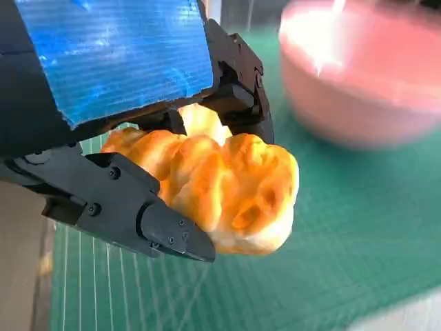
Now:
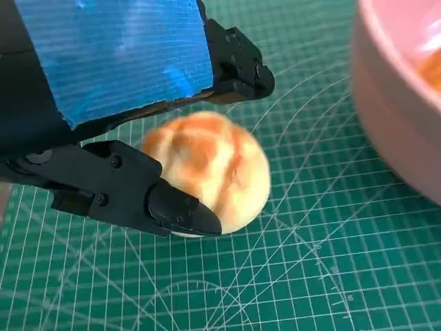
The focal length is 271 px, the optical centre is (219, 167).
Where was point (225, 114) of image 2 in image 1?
hidden
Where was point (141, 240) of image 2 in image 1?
hidden
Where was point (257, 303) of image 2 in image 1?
hidden
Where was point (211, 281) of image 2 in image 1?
hidden
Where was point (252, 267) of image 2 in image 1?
hidden
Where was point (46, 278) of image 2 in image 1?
hidden
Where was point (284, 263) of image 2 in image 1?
hidden
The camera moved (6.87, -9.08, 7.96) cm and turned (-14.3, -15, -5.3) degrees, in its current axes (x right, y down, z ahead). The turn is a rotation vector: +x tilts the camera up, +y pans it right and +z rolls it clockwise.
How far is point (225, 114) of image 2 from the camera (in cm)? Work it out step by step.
Match in image 1: hidden, so can't triangulate
Estimated depth ≈ 20.8 cm
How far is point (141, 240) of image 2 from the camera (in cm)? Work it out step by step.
Match in image 1: hidden, so can't triangulate
Estimated depth ≈ 17.0 cm
